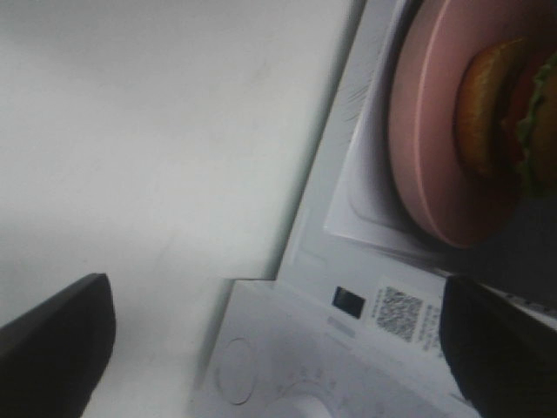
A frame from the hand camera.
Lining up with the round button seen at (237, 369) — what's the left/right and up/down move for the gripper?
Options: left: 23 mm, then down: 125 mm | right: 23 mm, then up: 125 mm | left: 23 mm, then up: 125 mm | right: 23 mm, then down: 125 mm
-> left: 23 mm, then down: 125 mm
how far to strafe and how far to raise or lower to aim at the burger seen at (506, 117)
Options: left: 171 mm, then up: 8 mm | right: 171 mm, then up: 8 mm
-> right: 171 mm, then up: 8 mm
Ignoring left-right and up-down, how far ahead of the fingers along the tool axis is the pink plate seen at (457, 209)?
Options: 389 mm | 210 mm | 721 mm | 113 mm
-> 210 mm
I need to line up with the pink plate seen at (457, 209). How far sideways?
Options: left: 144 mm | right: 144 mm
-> right: 144 mm
